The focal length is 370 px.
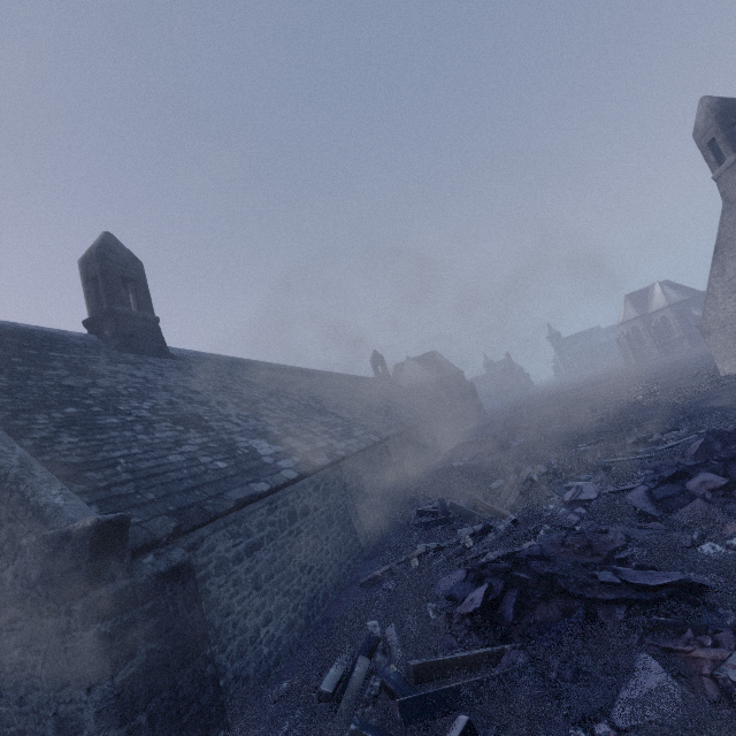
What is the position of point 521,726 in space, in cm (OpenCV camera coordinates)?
(140, 328, 337)

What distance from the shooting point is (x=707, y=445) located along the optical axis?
8711 millimetres

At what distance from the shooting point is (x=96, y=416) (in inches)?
277

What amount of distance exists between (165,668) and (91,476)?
9.13 feet

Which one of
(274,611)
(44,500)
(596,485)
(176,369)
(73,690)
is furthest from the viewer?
(176,369)

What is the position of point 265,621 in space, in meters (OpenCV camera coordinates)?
(-1.72, 4.23, 6.14)

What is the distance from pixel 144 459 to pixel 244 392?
268 inches

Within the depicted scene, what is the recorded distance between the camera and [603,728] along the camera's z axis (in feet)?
11.1

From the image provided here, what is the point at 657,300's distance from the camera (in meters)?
60.8

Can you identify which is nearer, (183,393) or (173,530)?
(173,530)

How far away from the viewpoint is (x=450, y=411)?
146 feet

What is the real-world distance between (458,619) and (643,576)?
2.42 m

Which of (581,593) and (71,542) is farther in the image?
(581,593)

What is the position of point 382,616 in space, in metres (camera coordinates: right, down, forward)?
(0.24, 4.13, 6.10)

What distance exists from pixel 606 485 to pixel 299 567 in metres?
7.57

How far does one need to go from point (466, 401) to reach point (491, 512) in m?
46.3

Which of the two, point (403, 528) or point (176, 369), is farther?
point (176, 369)

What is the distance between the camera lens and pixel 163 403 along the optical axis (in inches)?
357

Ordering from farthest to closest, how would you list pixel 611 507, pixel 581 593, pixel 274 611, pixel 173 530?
pixel 611 507
pixel 274 611
pixel 173 530
pixel 581 593

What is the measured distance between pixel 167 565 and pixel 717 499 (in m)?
8.65

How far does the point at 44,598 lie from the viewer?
13.0ft

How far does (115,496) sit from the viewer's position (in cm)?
514

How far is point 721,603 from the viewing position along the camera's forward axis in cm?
412
